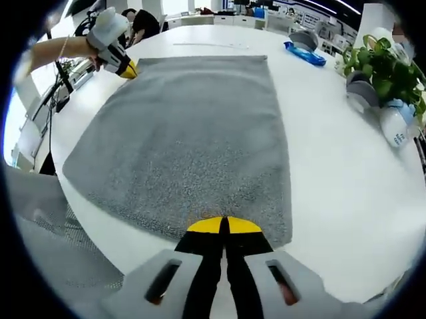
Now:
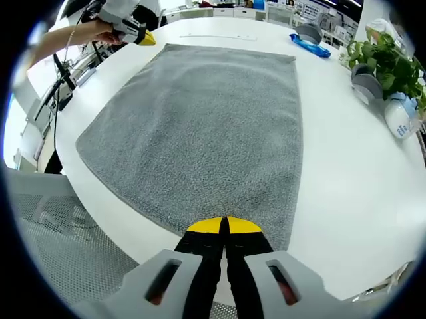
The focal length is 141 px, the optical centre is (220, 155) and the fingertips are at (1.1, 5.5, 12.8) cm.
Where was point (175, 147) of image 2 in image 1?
[164, 158]
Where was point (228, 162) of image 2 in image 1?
[218, 164]
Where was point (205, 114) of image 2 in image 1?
[190, 121]
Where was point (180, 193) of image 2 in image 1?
[176, 201]
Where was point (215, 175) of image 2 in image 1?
[207, 178]
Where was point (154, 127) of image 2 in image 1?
[141, 140]
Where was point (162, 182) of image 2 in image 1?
[155, 194]
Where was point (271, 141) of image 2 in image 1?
[256, 137]
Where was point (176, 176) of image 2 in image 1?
[169, 185]
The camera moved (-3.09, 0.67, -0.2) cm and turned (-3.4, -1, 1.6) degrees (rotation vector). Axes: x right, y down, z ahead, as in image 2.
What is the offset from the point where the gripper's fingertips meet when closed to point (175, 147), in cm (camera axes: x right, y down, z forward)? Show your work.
Same point in image 1: (164, 158)
Lens distortion: too large to triangulate
Estimated depth ≈ 15.6 cm
Right of the camera = (x − centre x) × depth / focal length = (175 − 220) × 15.6 / 141 = -5.0 cm
Down from the camera = (y − centre y) × depth / focal length = (147 − 155) × 15.6 / 141 = -0.9 cm
Offset = (right, down, depth) − fingertips = (-5.0, -0.9, 15.6) − (1.1, 5.5, 12.8) = (-6.1, -6.4, 2.8) cm
Would the fingertips close on that exact spot? no
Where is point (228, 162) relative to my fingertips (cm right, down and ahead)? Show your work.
Same point in image 1: (218, 164)
Lens distortion: small
Corrected for the turn = (218, 164) rotated by (3.4, 1, -1.6) degrees = (221, 156)
Disparity in x = 221 − 228 = -7 px, too small to triangulate
Estimated depth ≈ 14.6 cm
Right of the camera = (x − centre x) × depth / focal length = (228 − 220) × 14.6 / 141 = 0.8 cm
Down from the camera = (y − centre y) × depth / focal length = (162 − 155) × 14.6 / 141 = 0.7 cm
Offset = (right, down, depth) − fingertips = (0.8, 0.7, 14.6) − (1.1, 5.5, 12.8) = (-0.3, -4.8, 1.8) cm
Would the fingertips close on that exact spot? no
